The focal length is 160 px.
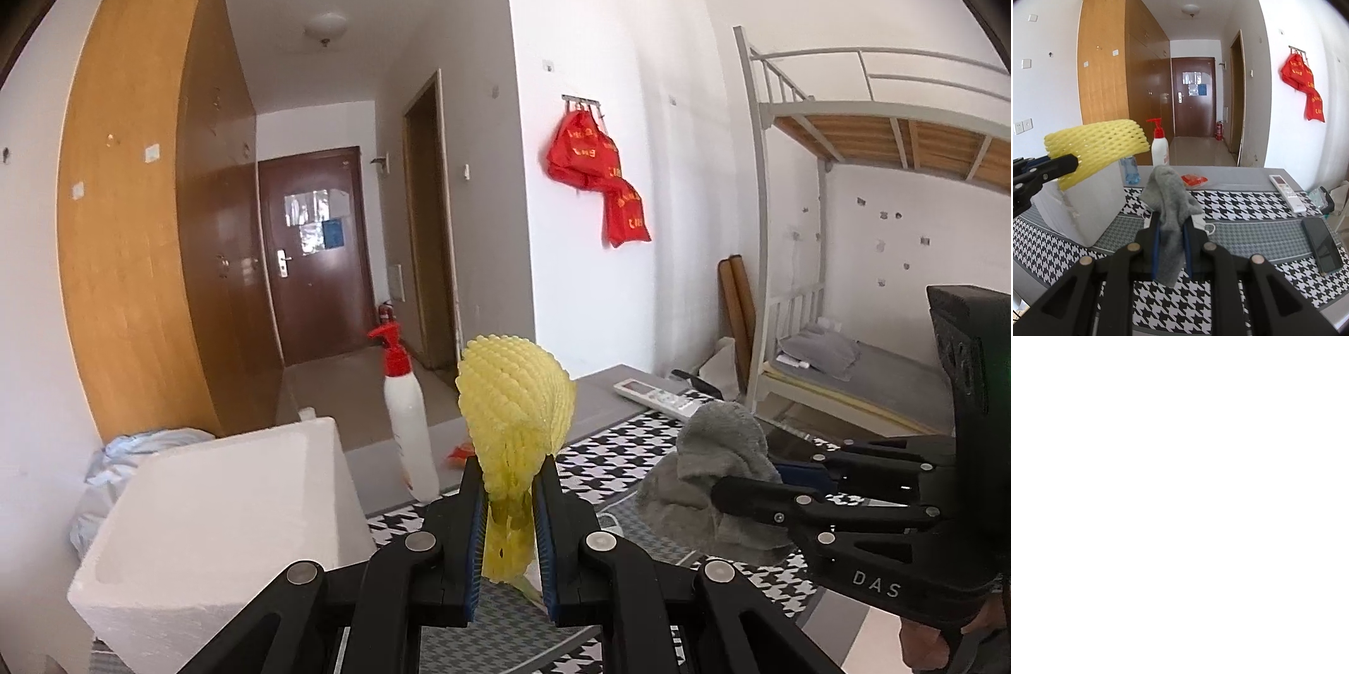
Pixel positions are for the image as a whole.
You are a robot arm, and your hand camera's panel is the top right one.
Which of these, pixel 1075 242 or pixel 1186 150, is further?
pixel 1186 150

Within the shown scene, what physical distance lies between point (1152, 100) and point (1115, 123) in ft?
6.974

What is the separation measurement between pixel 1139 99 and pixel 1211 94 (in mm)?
2428

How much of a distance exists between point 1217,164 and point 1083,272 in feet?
8.073

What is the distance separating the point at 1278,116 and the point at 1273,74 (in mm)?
365

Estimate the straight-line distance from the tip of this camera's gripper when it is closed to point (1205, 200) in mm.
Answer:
287

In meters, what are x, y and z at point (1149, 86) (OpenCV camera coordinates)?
(-0.403, -1.090, 1.894)

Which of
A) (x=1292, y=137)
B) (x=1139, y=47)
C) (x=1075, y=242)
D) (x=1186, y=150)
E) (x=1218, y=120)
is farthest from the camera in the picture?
(x=1218, y=120)

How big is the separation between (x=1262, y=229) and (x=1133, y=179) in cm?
39.2

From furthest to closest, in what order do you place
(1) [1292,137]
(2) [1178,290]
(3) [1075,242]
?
1. (1) [1292,137]
2. (3) [1075,242]
3. (2) [1178,290]

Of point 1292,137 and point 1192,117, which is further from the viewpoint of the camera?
point 1192,117

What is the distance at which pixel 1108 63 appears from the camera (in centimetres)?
116.0

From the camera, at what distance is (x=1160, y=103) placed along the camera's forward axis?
8.343ft

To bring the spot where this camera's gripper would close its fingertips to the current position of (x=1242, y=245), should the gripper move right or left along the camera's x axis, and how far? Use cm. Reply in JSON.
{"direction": "right", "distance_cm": 12.9}

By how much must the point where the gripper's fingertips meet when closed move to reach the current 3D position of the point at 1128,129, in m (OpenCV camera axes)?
(-0.053, -0.088, 0.045)

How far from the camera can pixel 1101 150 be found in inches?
5.88

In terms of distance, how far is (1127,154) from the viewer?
16.8 cm

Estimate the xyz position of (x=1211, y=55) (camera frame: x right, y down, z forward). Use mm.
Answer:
(769, -2694, 3018)

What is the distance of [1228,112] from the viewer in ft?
9.439

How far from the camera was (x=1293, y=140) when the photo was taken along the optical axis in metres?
1.174

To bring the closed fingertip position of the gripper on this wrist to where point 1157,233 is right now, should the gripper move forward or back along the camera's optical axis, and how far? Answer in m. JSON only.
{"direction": "back", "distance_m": 0.037}

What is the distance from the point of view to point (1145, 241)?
3.21 inches

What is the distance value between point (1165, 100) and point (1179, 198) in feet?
10.266

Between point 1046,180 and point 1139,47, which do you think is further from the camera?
point 1139,47

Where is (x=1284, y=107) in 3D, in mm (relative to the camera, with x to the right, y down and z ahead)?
(887, -522, 1076)

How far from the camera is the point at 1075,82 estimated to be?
1215mm

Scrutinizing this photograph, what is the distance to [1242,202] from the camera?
387 millimetres
